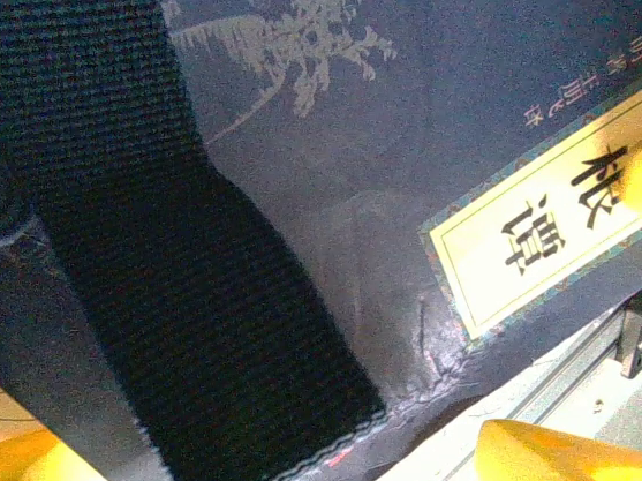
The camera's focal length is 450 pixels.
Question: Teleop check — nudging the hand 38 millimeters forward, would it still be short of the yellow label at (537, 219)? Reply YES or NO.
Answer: NO

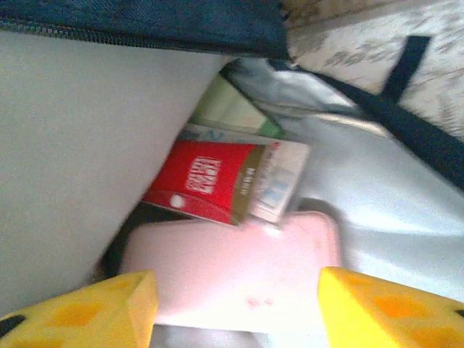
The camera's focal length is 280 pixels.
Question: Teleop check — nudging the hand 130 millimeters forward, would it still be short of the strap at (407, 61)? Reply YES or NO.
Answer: YES

